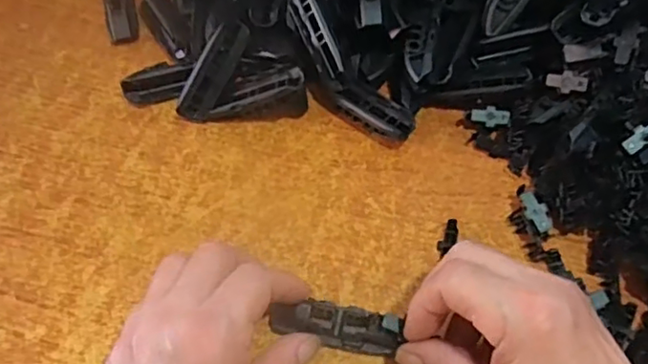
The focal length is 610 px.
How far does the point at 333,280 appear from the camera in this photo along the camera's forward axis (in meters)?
0.357

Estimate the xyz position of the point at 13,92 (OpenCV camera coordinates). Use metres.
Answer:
(-0.220, -0.064, 0.437)

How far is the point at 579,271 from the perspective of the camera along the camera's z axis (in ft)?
1.177

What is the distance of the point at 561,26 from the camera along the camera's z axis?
392 mm

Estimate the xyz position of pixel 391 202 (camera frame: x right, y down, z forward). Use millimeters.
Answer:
(43, 13, 386)

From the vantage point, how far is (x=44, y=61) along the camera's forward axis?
45.2 cm

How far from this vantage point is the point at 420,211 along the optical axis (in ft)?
1.251

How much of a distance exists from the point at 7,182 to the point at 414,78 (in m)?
0.270

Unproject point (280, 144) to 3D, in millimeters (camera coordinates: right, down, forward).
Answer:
(-29, -25, 411)

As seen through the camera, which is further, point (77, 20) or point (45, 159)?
point (77, 20)

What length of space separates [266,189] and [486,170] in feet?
0.476

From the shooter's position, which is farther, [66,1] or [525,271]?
[66,1]

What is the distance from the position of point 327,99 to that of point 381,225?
4.02 inches

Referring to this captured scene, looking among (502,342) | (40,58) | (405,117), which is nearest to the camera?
(502,342)

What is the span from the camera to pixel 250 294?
288 mm

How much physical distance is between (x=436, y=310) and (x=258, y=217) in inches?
5.29

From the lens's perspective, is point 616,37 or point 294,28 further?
point 294,28

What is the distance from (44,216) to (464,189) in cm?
26.4

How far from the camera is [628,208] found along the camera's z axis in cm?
35.0

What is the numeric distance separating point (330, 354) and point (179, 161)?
162 mm

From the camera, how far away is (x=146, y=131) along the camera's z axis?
0.418 m

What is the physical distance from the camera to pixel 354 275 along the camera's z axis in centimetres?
36.0

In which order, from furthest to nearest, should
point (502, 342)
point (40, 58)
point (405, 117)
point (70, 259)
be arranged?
point (40, 58) → point (405, 117) → point (70, 259) → point (502, 342)
